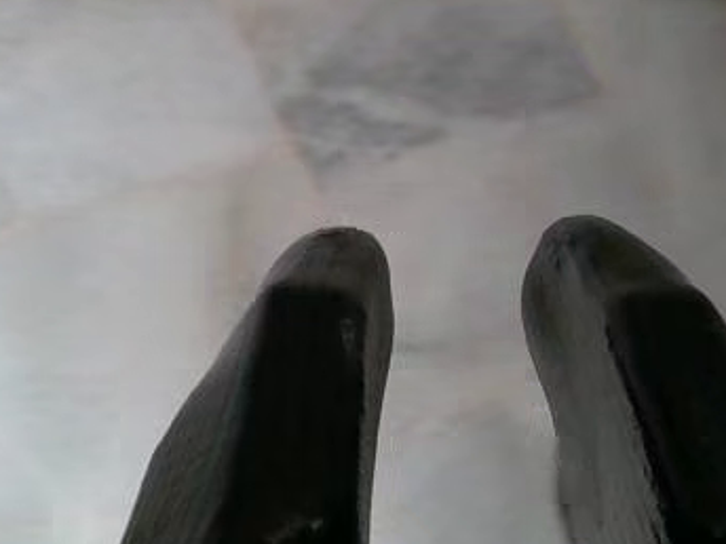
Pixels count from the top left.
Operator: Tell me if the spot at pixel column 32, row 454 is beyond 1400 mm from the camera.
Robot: no
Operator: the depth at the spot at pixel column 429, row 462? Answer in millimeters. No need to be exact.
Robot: 670 mm
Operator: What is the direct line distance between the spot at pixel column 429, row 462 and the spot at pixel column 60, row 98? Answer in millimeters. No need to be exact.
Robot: 445 mm
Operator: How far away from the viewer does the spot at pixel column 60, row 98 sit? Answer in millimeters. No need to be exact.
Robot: 754 mm
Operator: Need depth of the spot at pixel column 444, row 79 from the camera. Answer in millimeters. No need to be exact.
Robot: 739 mm
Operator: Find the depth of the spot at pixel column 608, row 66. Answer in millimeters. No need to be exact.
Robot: 760 mm
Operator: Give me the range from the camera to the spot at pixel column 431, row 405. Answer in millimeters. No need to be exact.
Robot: 675 mm
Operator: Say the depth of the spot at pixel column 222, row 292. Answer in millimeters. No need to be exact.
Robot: 696 mm
